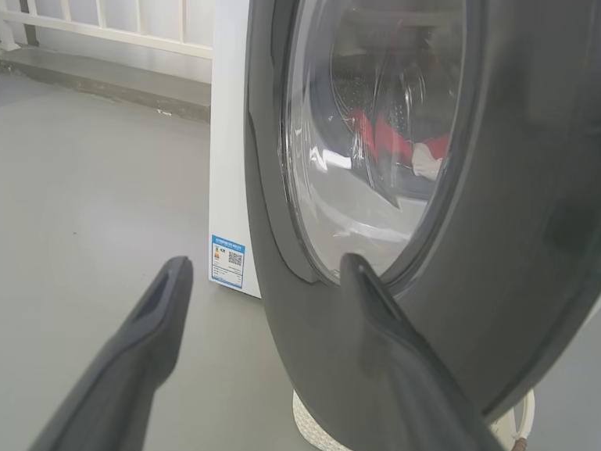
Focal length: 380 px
- Please report the distance between the lens and point column 220, row 266. A rough figure will do. Answer in a sentence.
- The distance from the camera to point column 220, row 266 is 702 millimetres.
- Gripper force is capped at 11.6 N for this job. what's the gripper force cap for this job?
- The gripper force cap is 11.6 N.
- quick q: the blue label at column 227, row 262 under 400 millimetres from the cam? True or false?
- False
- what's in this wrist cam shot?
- A gripper's two dark fingers are in front of a front-loading washing machine with its round door open, standing on a grey floor near a white railing.
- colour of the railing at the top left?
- White
- Could you work out the distance between the blue label at column 227, row 262 and point column 118, row 190? A rough figure will do. Answer in a sentence.
- Measured point to point, the blue label at column 227, row 262 and point column 118, row 190 are 446 millimetres apart.
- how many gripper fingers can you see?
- There are two gripper fingers in view.
